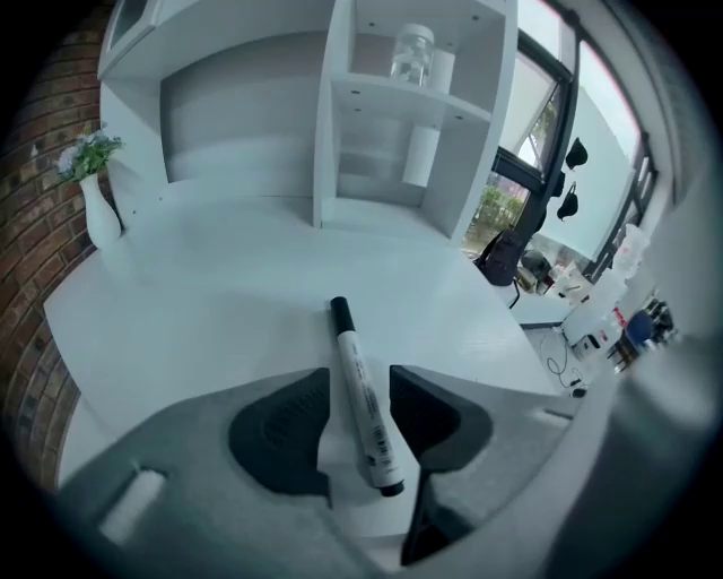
depth at the marker: 0.12 m
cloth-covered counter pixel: Not in view
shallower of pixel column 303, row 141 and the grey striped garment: Not in view
far object pixel column 332, row 230 vs pixel column 319, row 379: Pixel column 332, row 230
